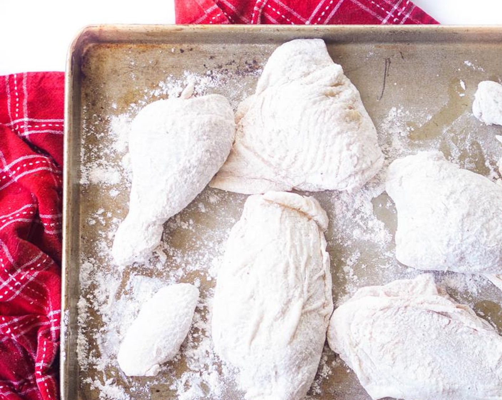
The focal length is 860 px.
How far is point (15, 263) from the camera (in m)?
0.625
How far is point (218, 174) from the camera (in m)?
0.608
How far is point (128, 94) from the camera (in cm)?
61.4
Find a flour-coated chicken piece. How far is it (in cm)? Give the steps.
Pixel: (170, 166)
Endpoints: (119, 264), (206, 95)
Apparent size = sqrt((206 - 119)^2 + (264 - 95)^2) = 190 px
Actual size ≈ 13.0 cm
Distance = focal length * actual size / apparent size = 860 * 13.0 / 190 = 58.8 cm
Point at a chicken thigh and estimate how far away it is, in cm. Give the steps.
Pixel: (301, 128)
Endpoints: (253, 193), (342, 70)
Apparent size = sqrt((342 - 253)^2 + (193 - 70)^2) = 152 px
Actual size ≈ 10.5 cm
Distance = focal length * actual size / apparent size = 860 * 10.5 / 152 = 59.4 cm
